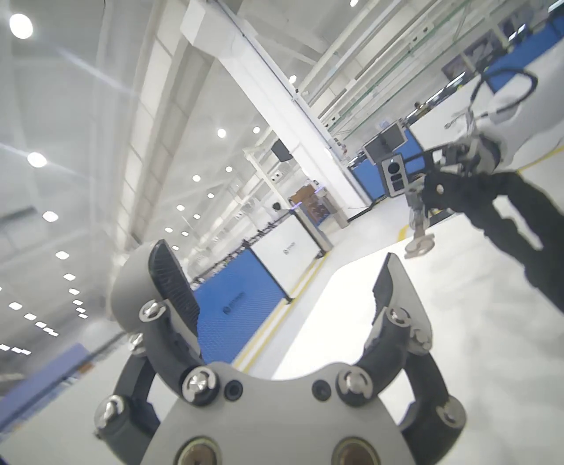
Input: If I'm looking through this camera, how far away is the spot at (258, 196)?
Output: Around 6.05 meters.
Input: For the spot at (275, 28) and the spot at (354, 97), whose distance to the camera is larger?
Output: The spot at (354, 97).
Input: How far is it from the spot at (154, 60) over to the spot at (258, 196)?
Output: Around 3.60 meters.
